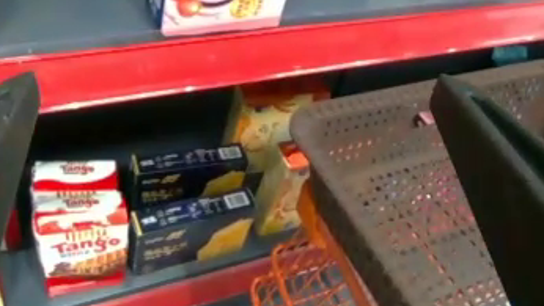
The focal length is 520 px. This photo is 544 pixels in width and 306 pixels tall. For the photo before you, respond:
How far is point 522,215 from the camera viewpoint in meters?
0.097

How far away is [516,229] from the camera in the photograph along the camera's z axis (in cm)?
10.0

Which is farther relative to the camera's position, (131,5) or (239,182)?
(239,182)

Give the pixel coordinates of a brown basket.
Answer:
(441, 212)

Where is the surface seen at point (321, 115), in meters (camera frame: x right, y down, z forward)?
(0.042, -0.034, 0.462)

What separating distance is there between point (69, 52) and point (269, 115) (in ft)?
1.471

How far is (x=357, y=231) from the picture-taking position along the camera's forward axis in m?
0.386

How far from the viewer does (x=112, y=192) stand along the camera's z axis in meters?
0.602

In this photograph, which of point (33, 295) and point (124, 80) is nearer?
point (124, 80)

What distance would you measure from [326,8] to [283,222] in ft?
1.338

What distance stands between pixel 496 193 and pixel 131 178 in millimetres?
628

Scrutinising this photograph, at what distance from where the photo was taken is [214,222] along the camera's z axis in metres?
0.677

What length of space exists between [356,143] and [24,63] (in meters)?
0.314

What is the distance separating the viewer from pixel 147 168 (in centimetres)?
68.3

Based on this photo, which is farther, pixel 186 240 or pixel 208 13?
pixel 186 240

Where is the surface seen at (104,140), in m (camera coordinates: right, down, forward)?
(-0.257, -0.019, 0.764)

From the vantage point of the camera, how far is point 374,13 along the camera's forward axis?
45.9 cm

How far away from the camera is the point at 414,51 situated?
504 mm
